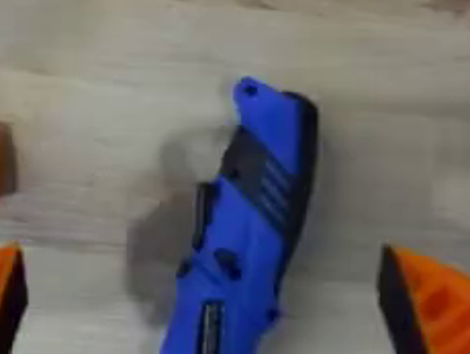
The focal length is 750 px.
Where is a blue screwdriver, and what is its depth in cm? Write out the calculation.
Position in the image: (254, 203)
Opposite edges: (176, 291), (277, 317)
Apparent size = sqrt((277 - 176)**2 + (317 - 291)**2) = 104 px
Physical size ~ 5.2 cm
Distance = focal length * physical size / apparent size = 750 * 5.2 / 104 = 37.5 cm
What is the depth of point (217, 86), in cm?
38.8
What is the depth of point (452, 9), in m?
0.382
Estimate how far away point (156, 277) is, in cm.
39.8
